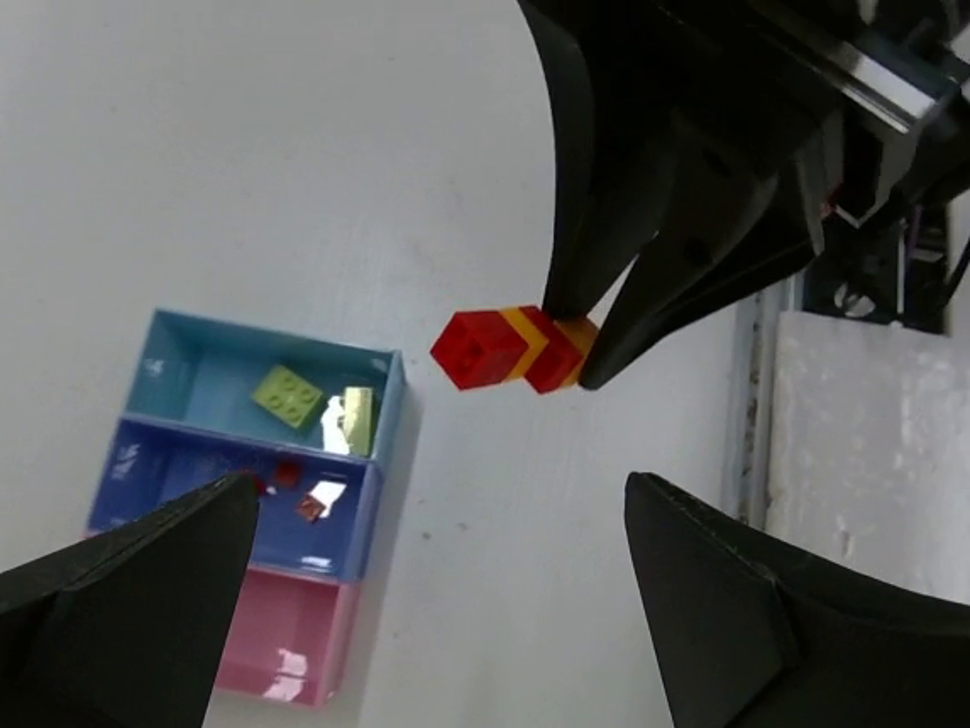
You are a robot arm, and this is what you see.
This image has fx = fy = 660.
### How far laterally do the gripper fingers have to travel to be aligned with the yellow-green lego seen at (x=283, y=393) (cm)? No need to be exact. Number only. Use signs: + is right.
-12

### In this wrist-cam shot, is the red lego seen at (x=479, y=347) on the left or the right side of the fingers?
right

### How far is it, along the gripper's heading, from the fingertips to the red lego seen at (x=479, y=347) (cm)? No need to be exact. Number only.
5

